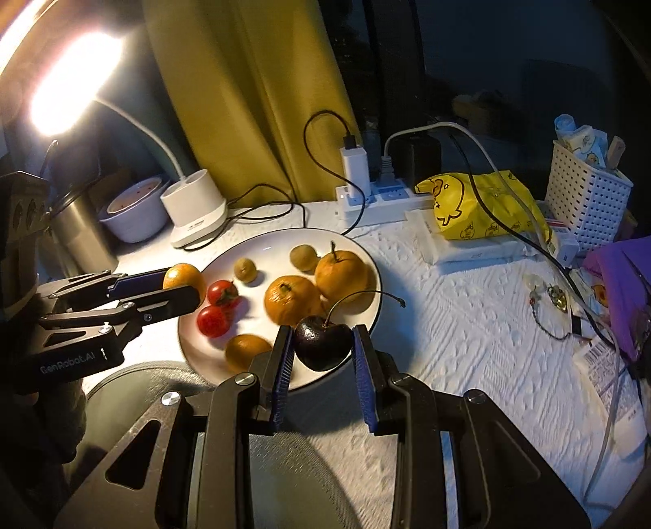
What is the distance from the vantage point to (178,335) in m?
0.177

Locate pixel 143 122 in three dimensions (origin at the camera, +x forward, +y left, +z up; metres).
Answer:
(0.249, 0.260, 0.209)

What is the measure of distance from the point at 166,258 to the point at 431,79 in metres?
0.502

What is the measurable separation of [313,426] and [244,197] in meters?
0.351

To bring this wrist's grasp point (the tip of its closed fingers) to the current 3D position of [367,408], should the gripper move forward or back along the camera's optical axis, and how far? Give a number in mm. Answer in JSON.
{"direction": "back", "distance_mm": 56}

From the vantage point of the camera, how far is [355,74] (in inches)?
10.77

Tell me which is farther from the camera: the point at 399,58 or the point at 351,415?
the point at 399,58

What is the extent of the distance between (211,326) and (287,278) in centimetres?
7.7

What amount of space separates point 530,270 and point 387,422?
234 mm

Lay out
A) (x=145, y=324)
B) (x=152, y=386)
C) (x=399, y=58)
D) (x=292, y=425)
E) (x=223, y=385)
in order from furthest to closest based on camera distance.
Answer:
(x=399, y=58) > (x=152, y=386) > (x=292, y=425) > (x=145, y=324) > (x=223, y=385)

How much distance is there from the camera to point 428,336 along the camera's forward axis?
17.6 centimetres

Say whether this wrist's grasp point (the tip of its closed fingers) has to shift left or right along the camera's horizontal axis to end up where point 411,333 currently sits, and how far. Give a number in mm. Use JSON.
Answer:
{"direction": "right", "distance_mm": 68}

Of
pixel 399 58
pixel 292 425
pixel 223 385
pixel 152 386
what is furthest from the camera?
pixel 399 58

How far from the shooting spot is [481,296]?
18.9 cm

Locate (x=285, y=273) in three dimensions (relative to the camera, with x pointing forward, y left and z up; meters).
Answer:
(0.249, 0.037, -0.007)

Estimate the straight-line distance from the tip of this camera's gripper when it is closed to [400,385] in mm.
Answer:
60

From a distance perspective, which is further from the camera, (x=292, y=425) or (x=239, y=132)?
(x=239, y=132)

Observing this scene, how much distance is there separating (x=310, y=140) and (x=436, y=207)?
17.8 cm

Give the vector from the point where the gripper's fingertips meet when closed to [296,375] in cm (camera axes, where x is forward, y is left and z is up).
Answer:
(3.4, 1.9, -3.9)

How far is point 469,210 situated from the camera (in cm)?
19.4

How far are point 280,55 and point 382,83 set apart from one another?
5.58 inches

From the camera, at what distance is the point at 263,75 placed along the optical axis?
0.773ft

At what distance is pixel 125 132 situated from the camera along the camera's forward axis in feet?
1.096

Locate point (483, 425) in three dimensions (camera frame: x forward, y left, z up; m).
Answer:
(0.050, -0.046, -0.046)

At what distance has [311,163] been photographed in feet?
1.062

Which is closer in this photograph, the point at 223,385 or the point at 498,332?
the point at 223,385

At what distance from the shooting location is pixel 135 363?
19.0 centimetres
